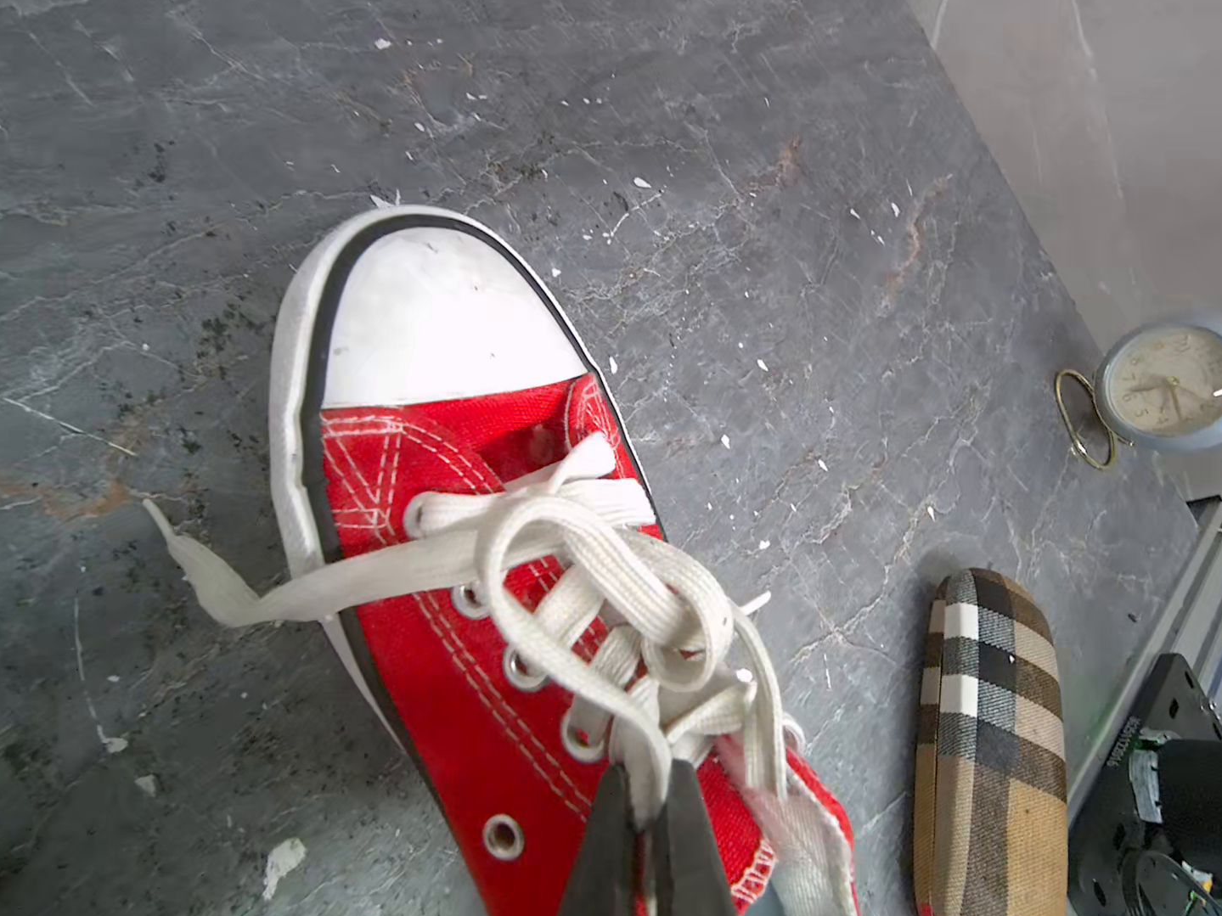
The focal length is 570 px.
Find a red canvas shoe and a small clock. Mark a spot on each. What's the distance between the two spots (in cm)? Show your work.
Red canvas shoe: pixel (453, 490), depth: about 12.5 cm
Small clock: pixel (1175, 383), depth: about 37.7 cm
Offset in the image plane: about 39.6 cm
Depth offset = 37.7 - 12.5 = 25.2 cm
Straight-line distance = sqrt(offset in the image plane^2 + depth offset^2) = sqrt(39.6^2 + 25.2^2) = 46.9 cm
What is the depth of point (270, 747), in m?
0.157
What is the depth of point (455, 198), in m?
0.233
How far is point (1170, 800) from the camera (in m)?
0.297
